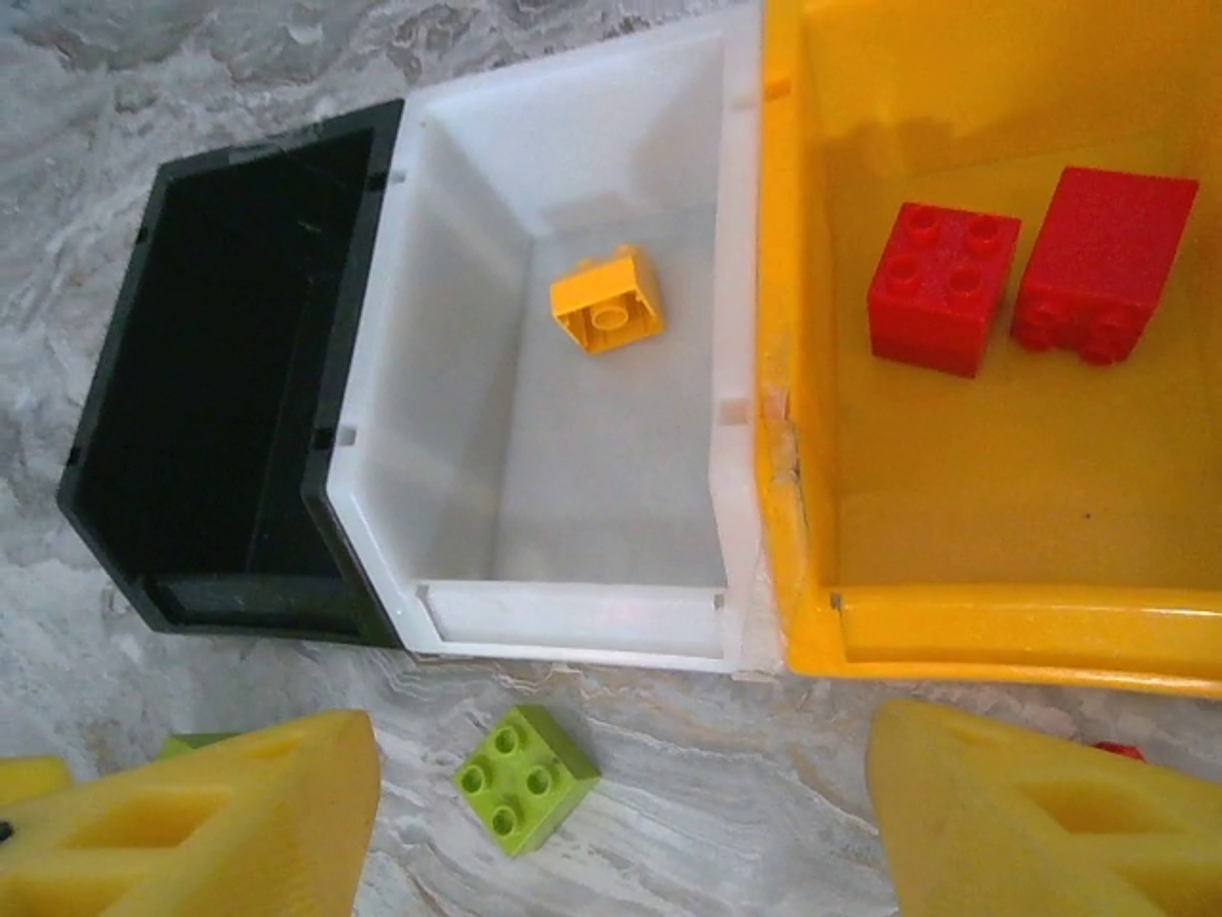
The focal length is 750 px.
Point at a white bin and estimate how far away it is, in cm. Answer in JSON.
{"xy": [545, 501], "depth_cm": 27.2}
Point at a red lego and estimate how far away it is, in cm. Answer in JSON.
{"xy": [1096, 272], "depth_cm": 19.4}
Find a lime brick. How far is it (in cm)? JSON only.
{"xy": [527, 774], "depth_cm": 22.3}
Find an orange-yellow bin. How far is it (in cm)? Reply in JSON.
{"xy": [1012, 524], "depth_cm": 21.2}
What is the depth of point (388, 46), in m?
0.394
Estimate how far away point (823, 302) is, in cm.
22.2
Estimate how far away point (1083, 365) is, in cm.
21.7
